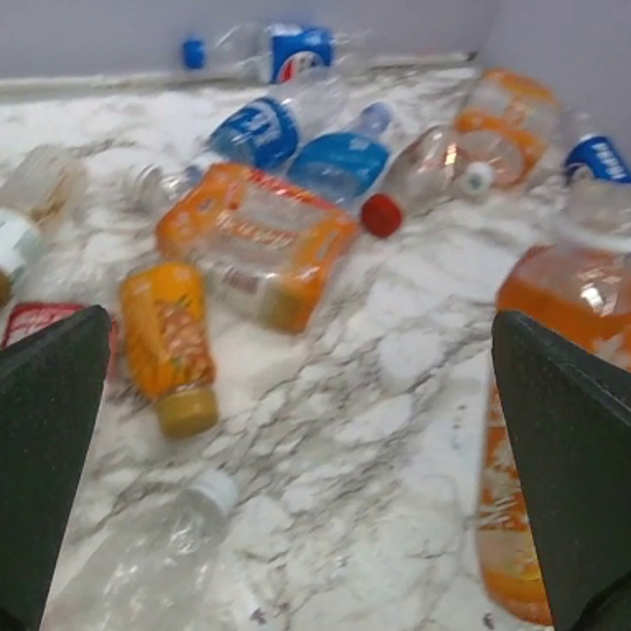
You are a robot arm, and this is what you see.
How wide must the gripper open to fit around the small orange bottle at (167, 343)?
A) 4.0 cm B) 5.7 cm
B)
Estimate the physical length of the small orange bottle at (167, 343) from the picture.
A) 11.8 cm B) 5.6 cm C) 53.3 cm D) 25.1 cm
A)
Report the depth value at the small orange bottle at (167, 343).
A) 19.6 cm B) 42.0 cm C) 61.5 cm D) 28.7 cm
B)
